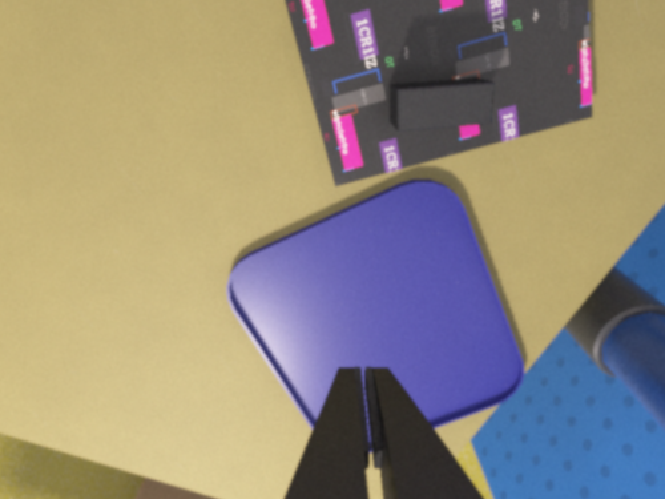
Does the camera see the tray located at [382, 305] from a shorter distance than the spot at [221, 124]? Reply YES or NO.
NO
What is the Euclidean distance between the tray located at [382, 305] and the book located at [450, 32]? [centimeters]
Around 24.9 centimeters
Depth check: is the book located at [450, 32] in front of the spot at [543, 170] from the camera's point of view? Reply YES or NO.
YES
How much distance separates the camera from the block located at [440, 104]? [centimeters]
Around 33.9 centimeters
